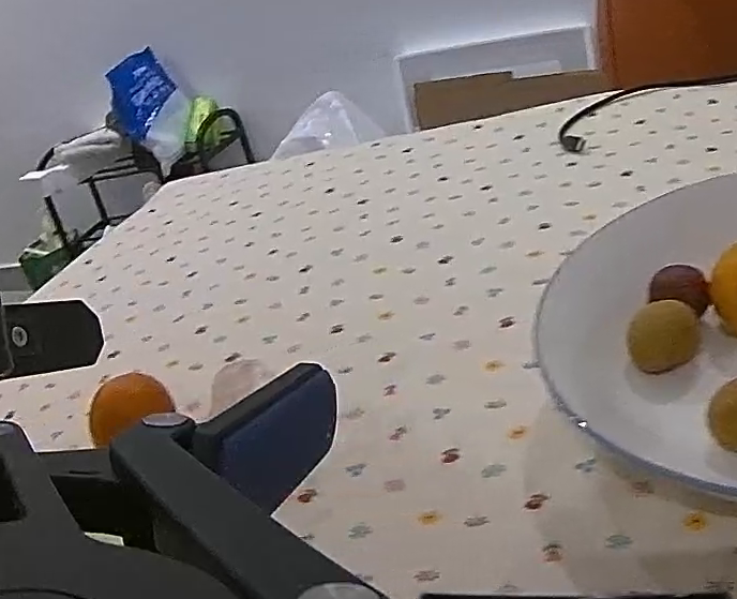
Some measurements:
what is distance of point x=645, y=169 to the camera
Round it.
46 centimeters
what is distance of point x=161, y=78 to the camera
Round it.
205 centimeters
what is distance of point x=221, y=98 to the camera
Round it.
210 centimeters
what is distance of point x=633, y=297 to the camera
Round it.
31 centimeters
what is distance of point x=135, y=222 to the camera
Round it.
66 centimeters
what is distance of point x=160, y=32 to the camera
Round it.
207 centimeters
